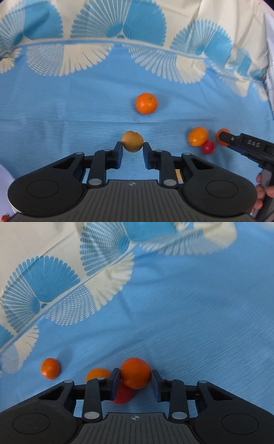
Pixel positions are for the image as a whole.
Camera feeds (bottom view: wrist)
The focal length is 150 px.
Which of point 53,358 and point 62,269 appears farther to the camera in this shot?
point 62,269

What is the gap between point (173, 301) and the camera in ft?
0.673

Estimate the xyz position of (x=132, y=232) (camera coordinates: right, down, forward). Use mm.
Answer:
(-9, -250, 305)

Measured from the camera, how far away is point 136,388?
13.2cm

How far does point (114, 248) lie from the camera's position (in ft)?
1.064

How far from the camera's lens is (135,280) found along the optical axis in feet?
0.862

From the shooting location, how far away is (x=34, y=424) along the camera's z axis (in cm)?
4.1

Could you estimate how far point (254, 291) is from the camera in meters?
0.157

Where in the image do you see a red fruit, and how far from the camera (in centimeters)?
[124,395], 15.1 centimeters

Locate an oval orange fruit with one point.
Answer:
(97, 374)

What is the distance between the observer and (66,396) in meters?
0.069

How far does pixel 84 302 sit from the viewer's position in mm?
297

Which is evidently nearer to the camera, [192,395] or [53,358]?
[192,395]

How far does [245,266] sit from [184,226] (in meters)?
0.200

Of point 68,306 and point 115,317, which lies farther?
point 68,306

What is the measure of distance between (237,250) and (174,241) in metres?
0.142

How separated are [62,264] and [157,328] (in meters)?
0.297

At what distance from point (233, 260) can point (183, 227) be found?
176 millimetres

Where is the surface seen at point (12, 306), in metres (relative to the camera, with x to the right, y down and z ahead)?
(-0.360, -0.081, 0.313)

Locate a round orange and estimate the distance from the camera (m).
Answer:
(135, 372), 0.130 m
